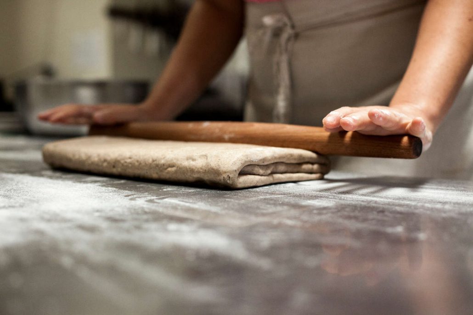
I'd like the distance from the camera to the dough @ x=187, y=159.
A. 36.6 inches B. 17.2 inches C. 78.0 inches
A
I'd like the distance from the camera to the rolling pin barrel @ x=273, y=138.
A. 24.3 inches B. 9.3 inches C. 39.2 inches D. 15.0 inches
C
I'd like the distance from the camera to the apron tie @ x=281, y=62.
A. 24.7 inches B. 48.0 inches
B
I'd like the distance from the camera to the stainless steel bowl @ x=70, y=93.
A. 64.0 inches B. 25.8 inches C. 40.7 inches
A
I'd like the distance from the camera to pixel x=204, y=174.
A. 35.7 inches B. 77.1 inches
A
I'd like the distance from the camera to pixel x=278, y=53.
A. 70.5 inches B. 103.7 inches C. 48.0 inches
C
